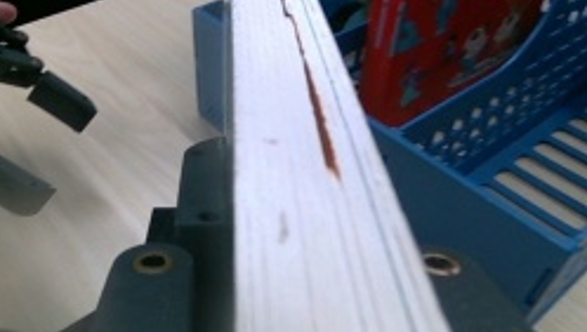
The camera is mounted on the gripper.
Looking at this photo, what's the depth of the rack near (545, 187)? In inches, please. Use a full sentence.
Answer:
In this image, the depth of the rack near (545, 187) is roughly 14.0 inches.
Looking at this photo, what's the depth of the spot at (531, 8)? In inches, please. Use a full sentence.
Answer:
In this image, the depth of the spot at (531, 8) is roughly 16.3 inches.
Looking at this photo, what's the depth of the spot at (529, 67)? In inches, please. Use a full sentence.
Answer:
In this image, the depth of the spot at (529, 67) is roughly 12.4 inches.
